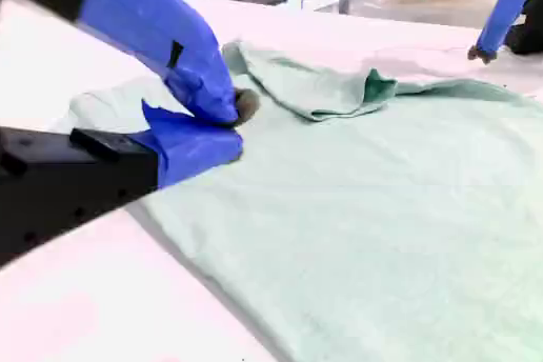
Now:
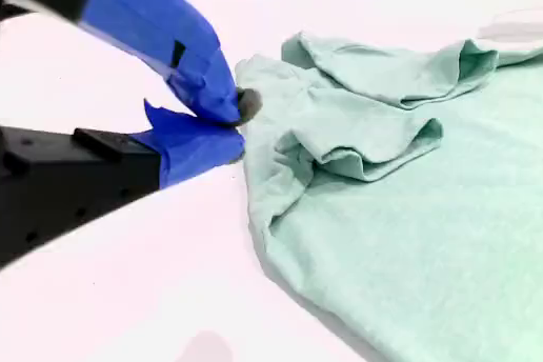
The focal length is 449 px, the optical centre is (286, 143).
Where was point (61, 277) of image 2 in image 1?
out of view
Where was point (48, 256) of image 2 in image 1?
out of view
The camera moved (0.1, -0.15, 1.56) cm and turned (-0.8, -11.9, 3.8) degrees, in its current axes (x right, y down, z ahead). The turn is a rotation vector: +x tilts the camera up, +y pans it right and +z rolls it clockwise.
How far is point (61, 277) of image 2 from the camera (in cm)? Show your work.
Match in image 1: out of view, so can't triangulate
Depth ~ 18.2 cm
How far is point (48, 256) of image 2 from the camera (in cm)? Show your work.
Match in image 1: out of view, so can't triangulate
Depth ~ 19.7 cm
